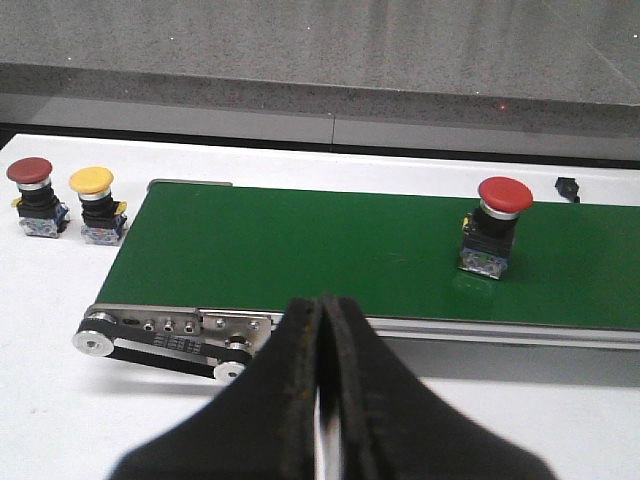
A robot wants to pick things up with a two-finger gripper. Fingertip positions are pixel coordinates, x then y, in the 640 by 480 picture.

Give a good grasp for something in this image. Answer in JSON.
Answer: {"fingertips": [[64, 211], [130, 195]]}

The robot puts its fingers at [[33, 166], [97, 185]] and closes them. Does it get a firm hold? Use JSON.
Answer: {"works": false, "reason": "slips"}

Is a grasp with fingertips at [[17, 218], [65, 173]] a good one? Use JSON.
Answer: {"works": true}

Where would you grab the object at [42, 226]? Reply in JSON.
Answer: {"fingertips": [[3, 202], [70, 183]]}

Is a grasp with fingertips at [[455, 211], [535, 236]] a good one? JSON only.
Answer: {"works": true}

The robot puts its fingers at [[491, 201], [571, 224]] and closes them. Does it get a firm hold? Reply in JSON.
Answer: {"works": false, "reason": "slips"}

